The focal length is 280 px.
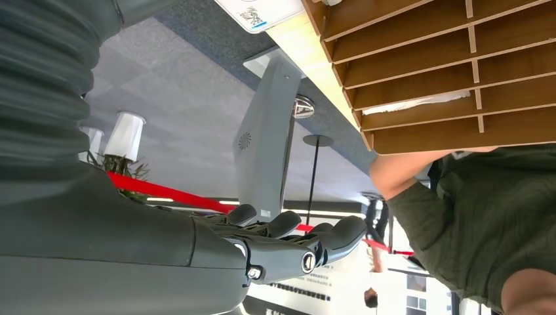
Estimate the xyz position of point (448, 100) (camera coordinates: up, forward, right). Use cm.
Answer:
(5.3, 24.3, 14.8)

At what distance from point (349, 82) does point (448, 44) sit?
0.079 m

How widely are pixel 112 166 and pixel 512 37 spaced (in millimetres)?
3036

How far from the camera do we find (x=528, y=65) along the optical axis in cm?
19.9

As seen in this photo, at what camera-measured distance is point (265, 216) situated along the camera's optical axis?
1364mm

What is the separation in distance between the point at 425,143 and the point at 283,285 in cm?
665.3

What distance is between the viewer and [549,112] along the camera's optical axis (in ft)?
0.736

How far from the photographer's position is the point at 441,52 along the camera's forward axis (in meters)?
0.214

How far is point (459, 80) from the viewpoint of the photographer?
222 mm

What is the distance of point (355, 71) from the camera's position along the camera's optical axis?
257mm

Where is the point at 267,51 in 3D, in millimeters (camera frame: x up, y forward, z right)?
(607, 1564, -55)

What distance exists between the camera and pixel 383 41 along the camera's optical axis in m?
0.219

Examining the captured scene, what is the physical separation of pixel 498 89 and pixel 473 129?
3.9 cm

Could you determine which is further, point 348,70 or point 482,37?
point 348,70

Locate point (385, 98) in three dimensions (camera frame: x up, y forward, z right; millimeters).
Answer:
(57, 256, 98)

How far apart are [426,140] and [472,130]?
0.038m

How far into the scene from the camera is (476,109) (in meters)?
0.228

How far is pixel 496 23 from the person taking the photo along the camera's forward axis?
19.8 cm

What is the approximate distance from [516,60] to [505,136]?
63 millimetres
